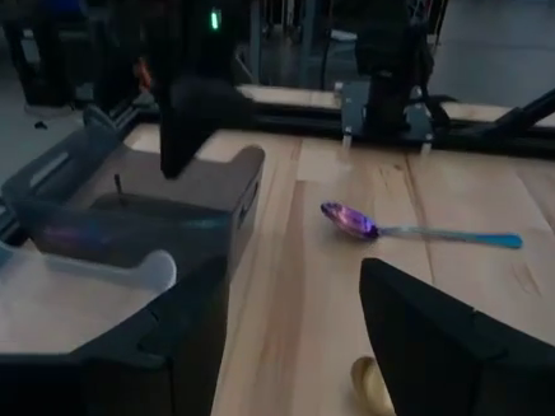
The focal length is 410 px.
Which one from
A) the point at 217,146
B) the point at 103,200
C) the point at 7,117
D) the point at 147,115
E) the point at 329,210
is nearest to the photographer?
the point at 329,210

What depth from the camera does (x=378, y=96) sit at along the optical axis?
0.557m

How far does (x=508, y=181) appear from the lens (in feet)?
1.707

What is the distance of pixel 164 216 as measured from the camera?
42.9 centimetres

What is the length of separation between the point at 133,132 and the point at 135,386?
590mm

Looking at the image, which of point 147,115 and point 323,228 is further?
point 147,115

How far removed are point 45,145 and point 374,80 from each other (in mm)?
2277

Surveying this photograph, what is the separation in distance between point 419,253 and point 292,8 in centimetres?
366.6

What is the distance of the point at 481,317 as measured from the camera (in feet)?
0.240

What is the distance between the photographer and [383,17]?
1.634 feet

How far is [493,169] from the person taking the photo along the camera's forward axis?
1.781 feet

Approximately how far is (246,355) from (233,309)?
0.146 ft

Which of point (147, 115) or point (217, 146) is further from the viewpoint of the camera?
point (147, 115)

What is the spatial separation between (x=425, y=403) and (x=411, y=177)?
0.473 metres

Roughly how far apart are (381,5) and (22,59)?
2863 mm

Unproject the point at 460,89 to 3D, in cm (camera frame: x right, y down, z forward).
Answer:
(137.7, -89.3, 313.9)

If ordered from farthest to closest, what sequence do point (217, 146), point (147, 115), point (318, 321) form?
point (147, 115)
point (217, 146)
point (318, 321)

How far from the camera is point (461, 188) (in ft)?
1.647

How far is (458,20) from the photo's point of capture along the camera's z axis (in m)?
4.660

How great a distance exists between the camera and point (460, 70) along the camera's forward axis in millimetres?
3499

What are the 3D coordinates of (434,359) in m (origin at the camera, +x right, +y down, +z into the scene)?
(0.027, 0.026, 0.071)

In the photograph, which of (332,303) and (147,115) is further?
(147,115)

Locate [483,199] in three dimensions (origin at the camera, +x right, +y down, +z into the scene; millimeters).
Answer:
(239, -10, 486)
